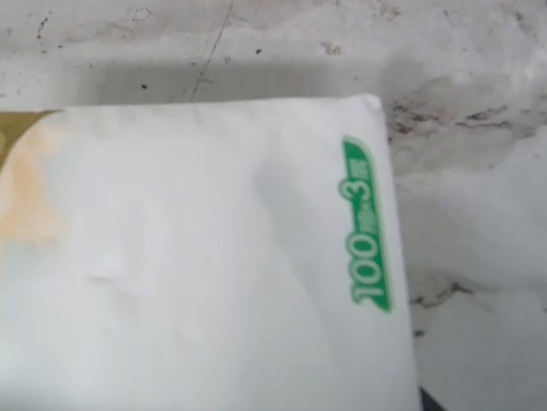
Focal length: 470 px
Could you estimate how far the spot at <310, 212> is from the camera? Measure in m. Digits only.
0.079
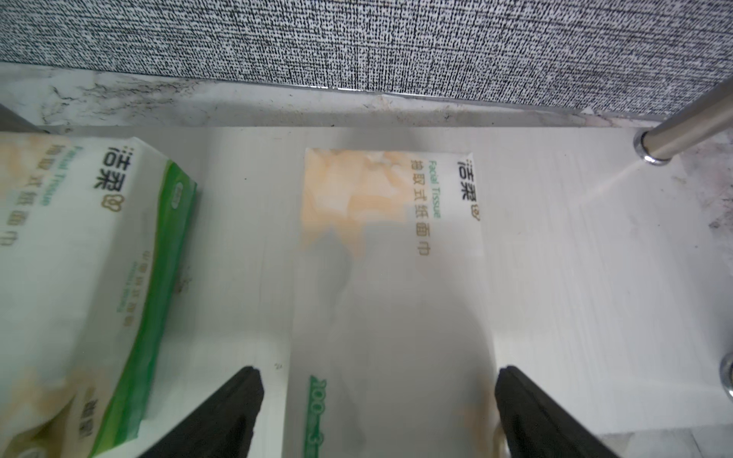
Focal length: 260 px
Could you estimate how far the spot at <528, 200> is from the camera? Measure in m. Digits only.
0.174
